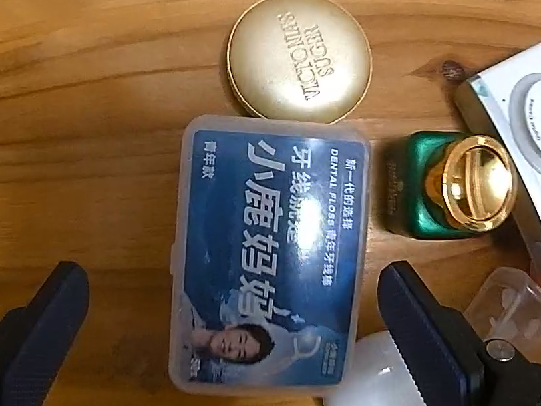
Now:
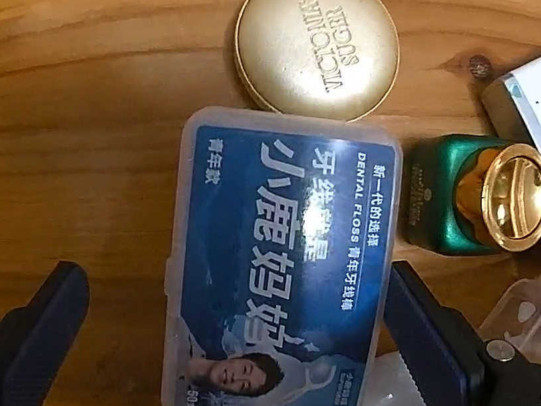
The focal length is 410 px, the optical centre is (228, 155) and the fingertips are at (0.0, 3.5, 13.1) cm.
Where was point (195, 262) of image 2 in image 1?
[195, 244]
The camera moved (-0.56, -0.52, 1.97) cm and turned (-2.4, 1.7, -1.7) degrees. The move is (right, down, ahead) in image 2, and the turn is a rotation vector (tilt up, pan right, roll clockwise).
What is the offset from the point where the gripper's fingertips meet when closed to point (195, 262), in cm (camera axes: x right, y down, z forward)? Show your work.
Same point in image 1: (195, 244)
Lens distortion: small
Without the rotation = (195, 244) rotated by (2.4, -1.7, 1.7) degrees = (181, 225)
Parallax in y = 225 - 262 = -37 px
Pixels from centre = 225 - 155 = 70 px
Depth = (focal length * move down - pixels from centre * move ahead) / parallax = (410 * (-0.52) - 70 * 1.97) / (-37) = (-213.2 - 137.9) / (-37) = -351.1 / (-37) = 9.5 cm
Right of the camera = (x - centre x) * depth / focal length = (195 - 228) * 9.5 / 410 = -0.8 cm
Down from the camera = (y - centre y) * depth / focal length = (262 - 155) * 9.5 / 410 = 2.5 cm
Offset = (right, down, depth) - fingertips = (-0.8, 2.5, 9.5) - (0.0, 3.5, 13.1) = (-0.8, -1.0, -3.6) cm
Is that point where the fingertips would close? no
